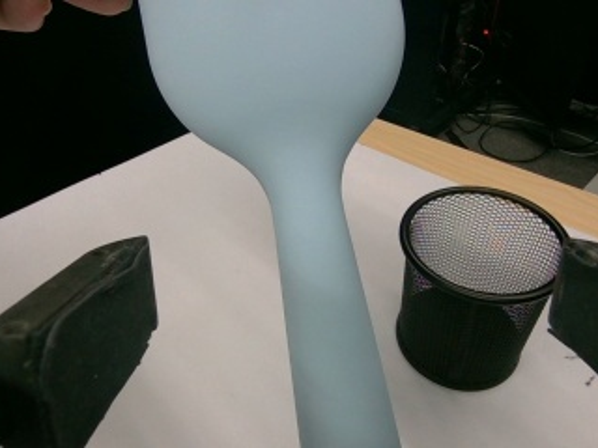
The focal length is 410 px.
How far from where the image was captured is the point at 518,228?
0.242 m

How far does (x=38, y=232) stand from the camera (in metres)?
0.413

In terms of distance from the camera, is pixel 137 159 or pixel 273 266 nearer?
pixel 273 266

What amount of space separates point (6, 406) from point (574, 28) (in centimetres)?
171.3

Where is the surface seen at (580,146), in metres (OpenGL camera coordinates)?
(1.137, 0.314, -1.586)

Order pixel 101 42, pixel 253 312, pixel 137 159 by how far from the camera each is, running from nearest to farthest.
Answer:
pixel 253 312
pixel 137 159
pixel 101 42

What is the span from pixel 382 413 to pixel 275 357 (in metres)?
0.180

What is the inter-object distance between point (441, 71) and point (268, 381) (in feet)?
5.622

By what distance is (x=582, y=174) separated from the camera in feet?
4.757

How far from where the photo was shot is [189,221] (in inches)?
16.06

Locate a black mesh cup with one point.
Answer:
(479, 280)

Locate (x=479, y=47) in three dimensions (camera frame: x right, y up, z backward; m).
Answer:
(0.807, 0.790, -1.775)

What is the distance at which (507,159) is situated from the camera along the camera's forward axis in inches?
61.32

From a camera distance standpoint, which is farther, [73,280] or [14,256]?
[14,256]

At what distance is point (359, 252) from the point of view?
0.355 m

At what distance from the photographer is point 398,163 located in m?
0.458

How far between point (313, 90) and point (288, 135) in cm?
1.4

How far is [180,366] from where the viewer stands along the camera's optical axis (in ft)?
0.937
